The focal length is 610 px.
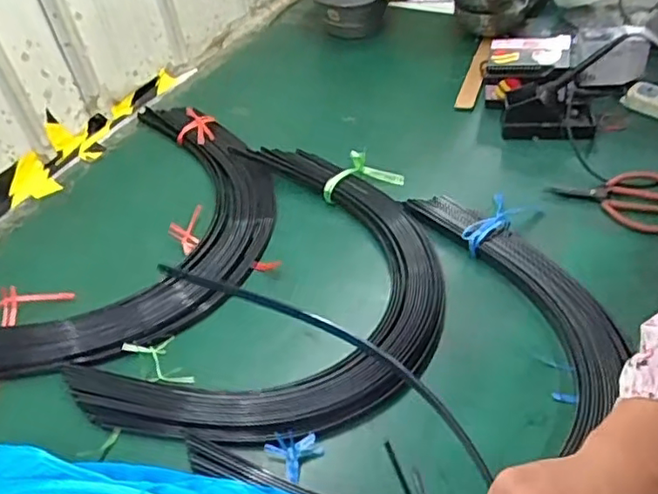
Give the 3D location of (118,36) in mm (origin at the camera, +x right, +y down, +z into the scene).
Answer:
(-356, -356, 1037)

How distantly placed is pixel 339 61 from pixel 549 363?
63.3 cm

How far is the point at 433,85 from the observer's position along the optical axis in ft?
3.37

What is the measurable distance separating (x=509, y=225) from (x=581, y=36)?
37.2 cm

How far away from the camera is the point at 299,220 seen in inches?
35.74

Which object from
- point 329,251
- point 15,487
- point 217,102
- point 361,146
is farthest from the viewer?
point 217,102

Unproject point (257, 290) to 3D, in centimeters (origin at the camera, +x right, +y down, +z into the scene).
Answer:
(-10.0, 6.0, 85.4)

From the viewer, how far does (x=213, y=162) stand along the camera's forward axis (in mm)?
993

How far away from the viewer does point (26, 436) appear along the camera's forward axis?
719mm

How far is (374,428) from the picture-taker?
683 millimetres

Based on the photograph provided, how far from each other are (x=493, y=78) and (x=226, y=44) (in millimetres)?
517

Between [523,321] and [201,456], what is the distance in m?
0.42

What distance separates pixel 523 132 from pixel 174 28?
2.088 ft

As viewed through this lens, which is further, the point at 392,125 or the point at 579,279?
the point at 392,125

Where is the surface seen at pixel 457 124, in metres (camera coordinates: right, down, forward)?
(0.214, -0.203, 1.010)

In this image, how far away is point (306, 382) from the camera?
71.9cm

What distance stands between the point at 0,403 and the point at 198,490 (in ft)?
1.01

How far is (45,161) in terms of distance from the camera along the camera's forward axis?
1.03 meters

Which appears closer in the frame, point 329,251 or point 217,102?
point 329,251

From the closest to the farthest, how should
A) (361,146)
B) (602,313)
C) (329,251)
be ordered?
(602,313), (329,251), (361,146)

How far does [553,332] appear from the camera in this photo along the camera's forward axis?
752mm

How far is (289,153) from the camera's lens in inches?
37.78

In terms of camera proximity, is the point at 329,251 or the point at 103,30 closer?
the point at 329,251
